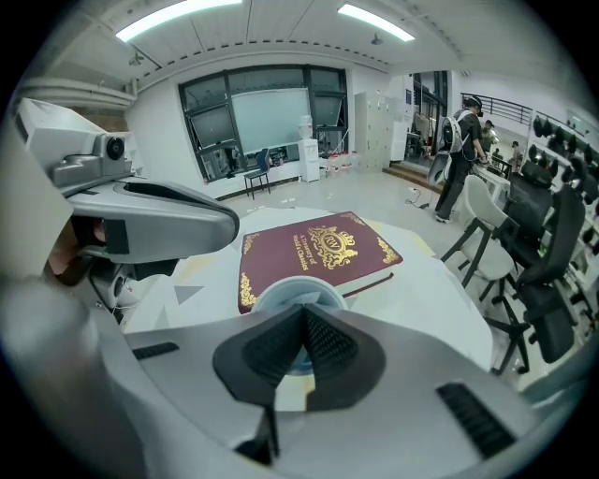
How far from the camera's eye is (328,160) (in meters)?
2.779

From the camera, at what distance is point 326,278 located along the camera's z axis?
6.70 inches

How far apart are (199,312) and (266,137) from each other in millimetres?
3339

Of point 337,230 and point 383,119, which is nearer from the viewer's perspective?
point 337,230

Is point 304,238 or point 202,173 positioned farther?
point 202,173

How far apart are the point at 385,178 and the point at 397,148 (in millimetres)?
1181

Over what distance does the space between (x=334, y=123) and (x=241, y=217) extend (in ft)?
10.408

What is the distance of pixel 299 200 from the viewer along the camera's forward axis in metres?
2.208

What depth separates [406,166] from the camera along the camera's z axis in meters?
2.835

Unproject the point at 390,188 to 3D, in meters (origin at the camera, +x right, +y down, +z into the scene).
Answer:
(1.592, -0.875, 2.293)

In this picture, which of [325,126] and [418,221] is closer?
[418,221]

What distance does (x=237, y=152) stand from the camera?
8.472 ft

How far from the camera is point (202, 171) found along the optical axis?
2.456 meters

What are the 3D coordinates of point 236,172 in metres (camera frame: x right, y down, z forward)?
(-1.514, -1.411, 2.803)

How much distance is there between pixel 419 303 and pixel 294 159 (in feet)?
11.643

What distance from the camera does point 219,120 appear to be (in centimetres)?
207.0

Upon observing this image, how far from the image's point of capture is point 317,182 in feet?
9.043

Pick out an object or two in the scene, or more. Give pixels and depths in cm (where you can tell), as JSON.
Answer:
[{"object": "cup", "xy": [298, 292]}, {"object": "book", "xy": [314, 248], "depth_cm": 21.3}]
